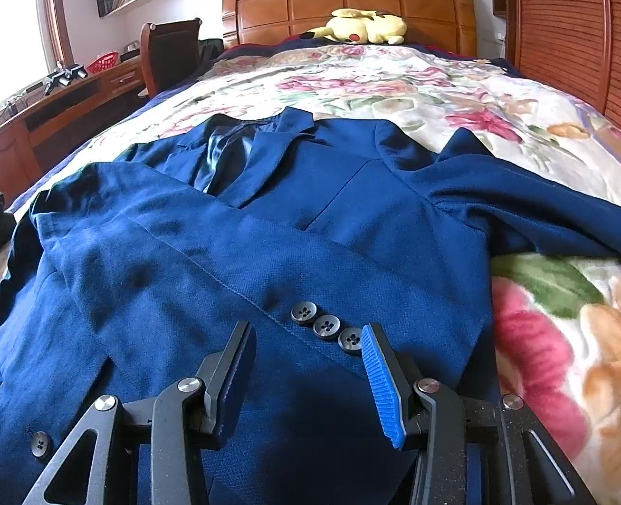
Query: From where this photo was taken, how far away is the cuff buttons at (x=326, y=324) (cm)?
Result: Approximately 13.1 centimeters.
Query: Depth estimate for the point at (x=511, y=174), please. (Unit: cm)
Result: About 15.2 centimeters from the camera.
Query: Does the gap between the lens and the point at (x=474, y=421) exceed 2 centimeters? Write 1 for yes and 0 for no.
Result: 1
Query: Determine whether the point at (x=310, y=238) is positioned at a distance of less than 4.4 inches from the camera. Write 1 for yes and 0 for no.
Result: 0
